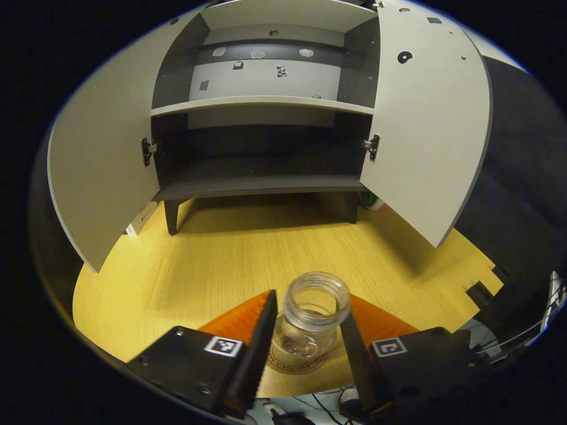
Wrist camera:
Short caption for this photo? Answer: Gripper and glass jar facing an open cabinet
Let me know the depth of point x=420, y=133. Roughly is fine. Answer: around 19 cm
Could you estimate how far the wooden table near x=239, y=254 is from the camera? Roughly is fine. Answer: around 34 cm
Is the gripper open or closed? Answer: Open, with its fingers around a jar
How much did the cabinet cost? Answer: The photo doesn't show the cabinet's price, so I can't tell.
